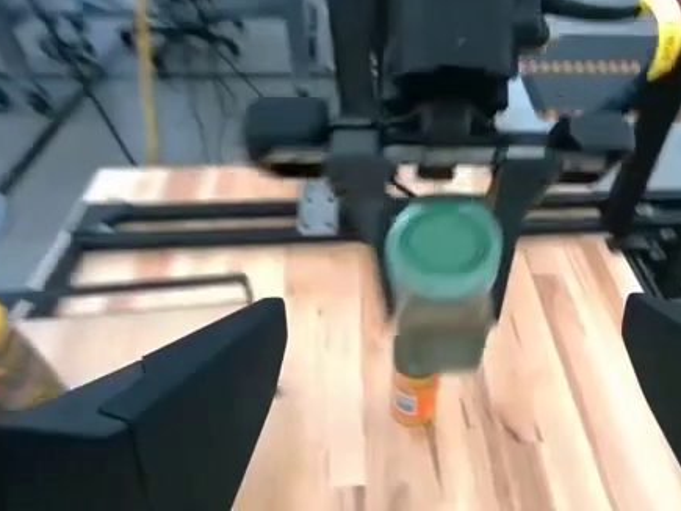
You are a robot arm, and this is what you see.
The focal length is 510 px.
estimated depth of the green-lidded jar: 0.204 m
the green-lidded jar width across: 0.040 m
